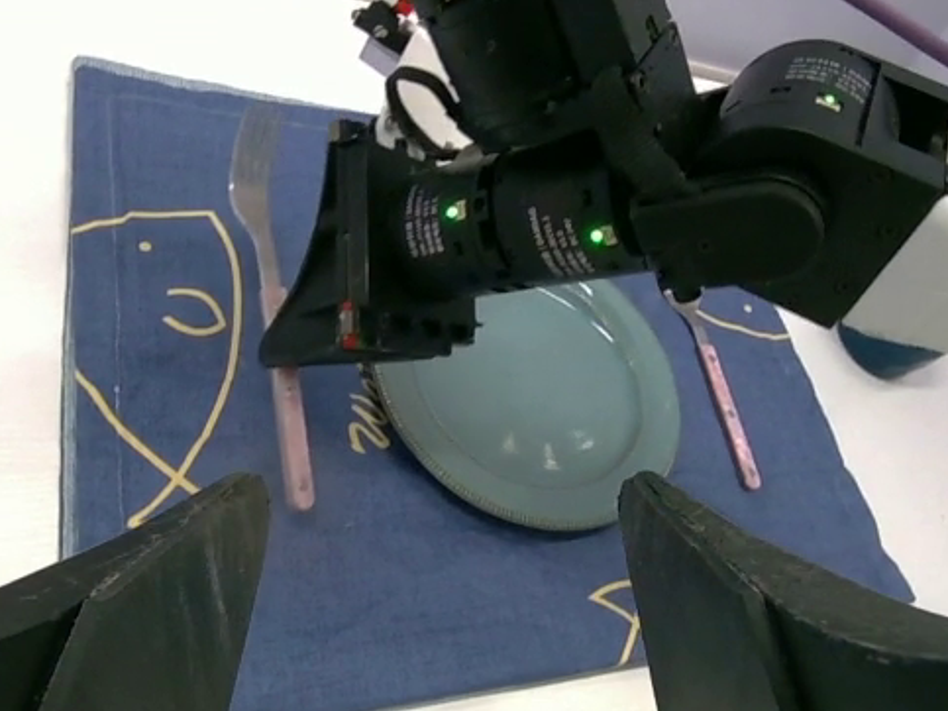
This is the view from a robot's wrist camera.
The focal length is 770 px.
Q: What is the depth value of the shiny green plate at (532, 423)?
[1] 0.779 metres
[2] 0.302 metres
[3] 0.485 metres
[4] 0.188 metres
A: [3] 0.485 metres
Q: Compute the distance along the gripper's forward axis from the finger tips to the blue cloth at (401, 596).
[1] 0.058 metres
[2] 0.241 metres
[3] 0.149 metres
[4] 0.093 metres
A: [4] 0.093 metres
Q: Figure out whether the shiny green plate lies left or right of the hand.
[1] right
[2] left
A: [1] right
Q: How far left or right of the fingertips is the blue cloth at (401, 596)?
[1] right by 0.032 metres
[2] left by 0.032 metres
A: [2] left by 0.032 metres
